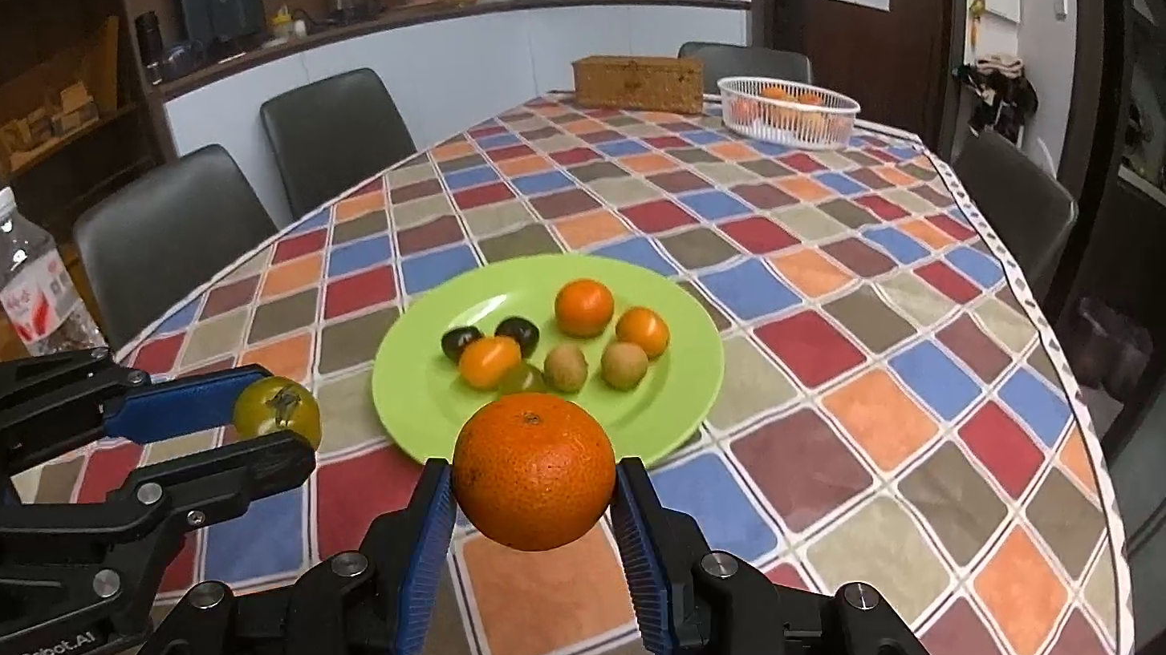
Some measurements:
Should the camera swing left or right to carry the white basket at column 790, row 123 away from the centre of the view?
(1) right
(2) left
(2) left
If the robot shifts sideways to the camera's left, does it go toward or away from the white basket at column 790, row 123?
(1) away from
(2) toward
(1) away from
